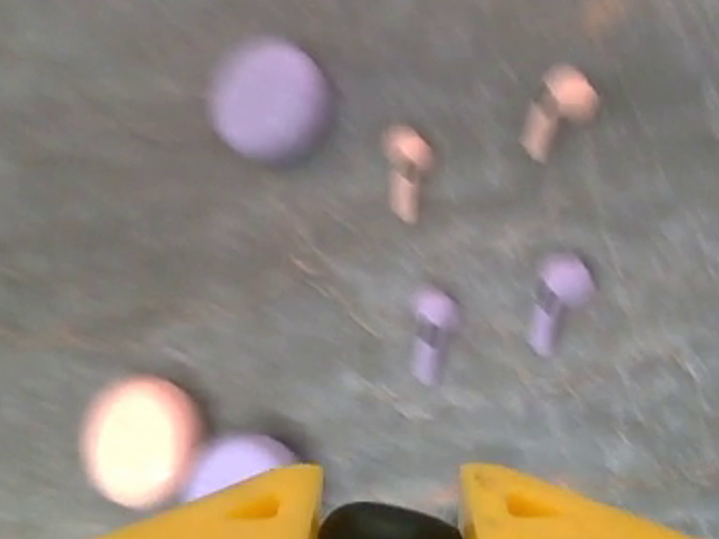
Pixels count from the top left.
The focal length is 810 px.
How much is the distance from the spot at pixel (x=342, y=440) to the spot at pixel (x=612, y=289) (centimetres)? 11.2 cm.
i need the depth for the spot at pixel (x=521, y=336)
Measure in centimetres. 28.1 cm.
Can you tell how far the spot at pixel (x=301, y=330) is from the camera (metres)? 0.321 m.
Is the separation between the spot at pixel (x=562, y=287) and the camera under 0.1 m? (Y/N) N.
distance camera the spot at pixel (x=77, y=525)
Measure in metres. 0.353 m.
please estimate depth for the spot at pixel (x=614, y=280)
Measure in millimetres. 270 mm.
